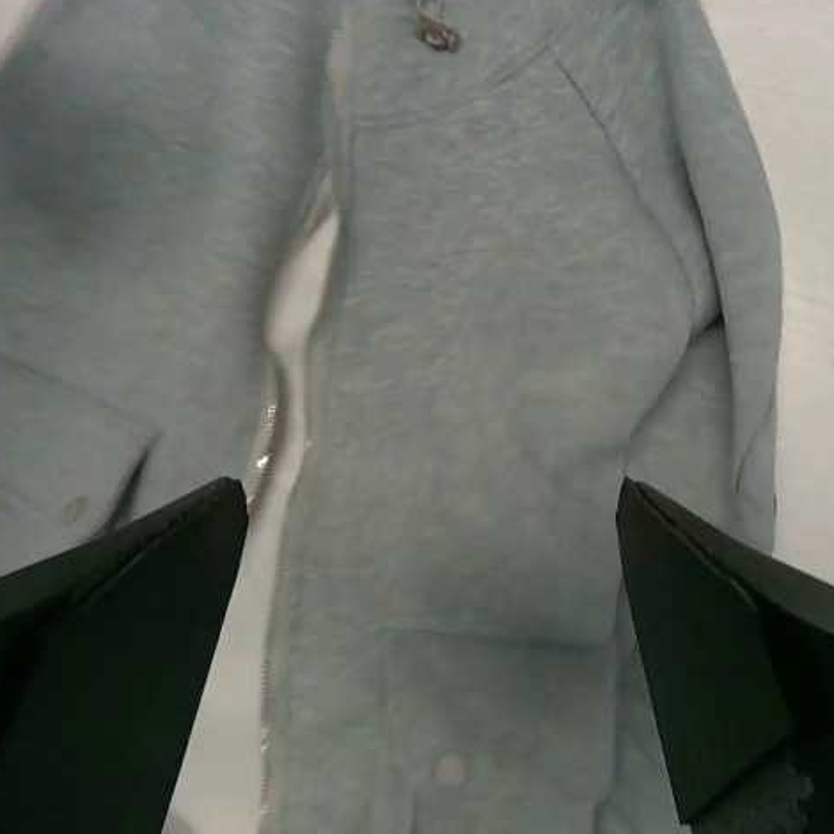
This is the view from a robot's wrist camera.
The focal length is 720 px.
What's the straight-line gap from fingertip to the flap pocket at (501,728), in cm? A rough figure will do. -> 24 centimetres
Tell me the sideways distance I'd have to cover to line up with the jacket at (549,320). In cm, please. A rough figure will do. -> right: 5 centimetres
Moving forward 10 centimetres along where it's aimed, does the hand stay short of the jacket at (549,320)? Reply YES or NO. -> YES
